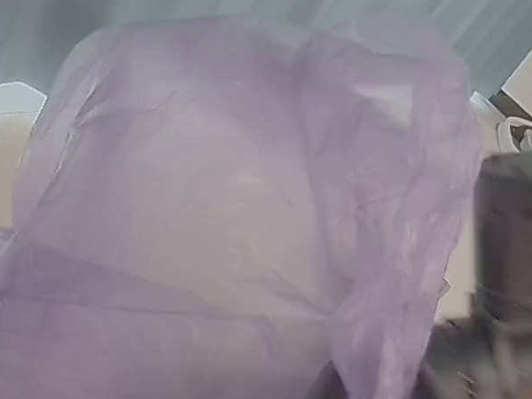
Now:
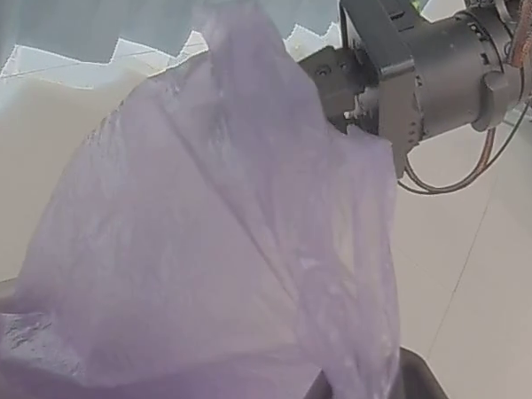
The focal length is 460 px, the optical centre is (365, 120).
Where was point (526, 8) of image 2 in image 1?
moved
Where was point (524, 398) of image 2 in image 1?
out of view
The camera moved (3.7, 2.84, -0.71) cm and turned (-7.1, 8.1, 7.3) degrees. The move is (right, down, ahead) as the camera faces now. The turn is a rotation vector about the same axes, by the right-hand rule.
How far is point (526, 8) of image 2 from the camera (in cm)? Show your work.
Match in image 1: it moved, so can't triangulate
Estimated depth ~ 22.0 cm
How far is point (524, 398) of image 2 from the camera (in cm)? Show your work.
Match in image 1: out of view, so can't triangulate
Estimated depth ~ 69.6 cm
